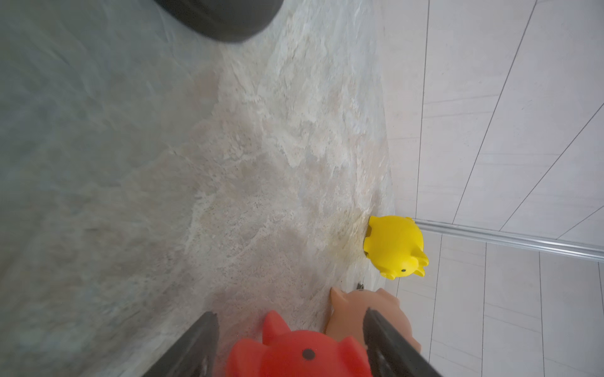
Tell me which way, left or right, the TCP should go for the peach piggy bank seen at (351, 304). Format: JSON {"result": "right"}
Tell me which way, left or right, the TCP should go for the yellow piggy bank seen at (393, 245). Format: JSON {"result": "right"}
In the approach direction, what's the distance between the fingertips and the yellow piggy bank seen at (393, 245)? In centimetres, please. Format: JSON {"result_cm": 24.6}
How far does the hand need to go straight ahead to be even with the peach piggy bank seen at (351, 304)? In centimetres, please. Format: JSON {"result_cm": 11.8}
